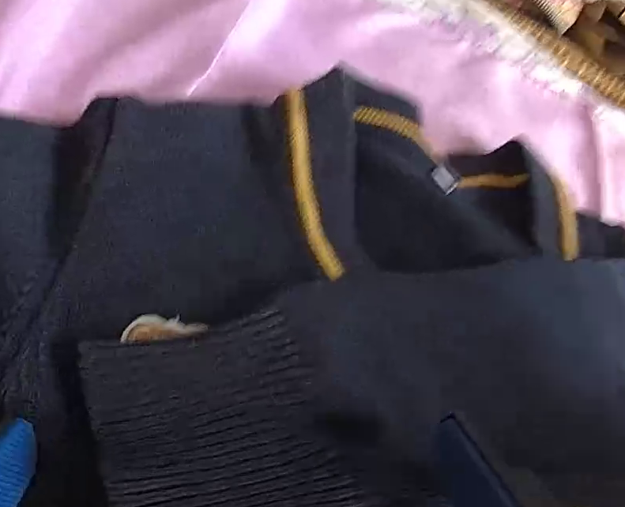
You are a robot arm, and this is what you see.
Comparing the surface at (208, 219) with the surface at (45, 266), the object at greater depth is the surface at (208, 219).
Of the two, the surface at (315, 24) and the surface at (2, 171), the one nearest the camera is the surface at (2, 171).
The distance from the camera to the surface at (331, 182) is 16.5 cm.
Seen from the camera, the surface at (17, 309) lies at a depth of 10.5 cm.
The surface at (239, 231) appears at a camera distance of 14.4 cm.
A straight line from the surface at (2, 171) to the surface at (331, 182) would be 10.7 cm long.
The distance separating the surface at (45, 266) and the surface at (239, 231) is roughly 5.7 cm.
